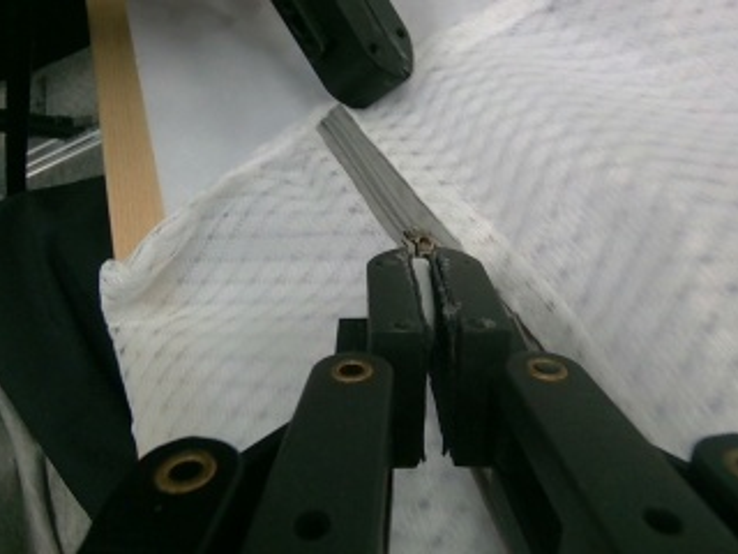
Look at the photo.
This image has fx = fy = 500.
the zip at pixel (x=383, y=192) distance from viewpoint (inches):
5.5
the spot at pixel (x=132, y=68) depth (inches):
8.6
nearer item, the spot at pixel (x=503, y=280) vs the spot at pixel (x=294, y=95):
spot at pixel (x=503, y=280)
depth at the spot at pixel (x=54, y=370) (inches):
7.4
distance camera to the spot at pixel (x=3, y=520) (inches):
6.8
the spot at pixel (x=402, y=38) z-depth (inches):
5.7
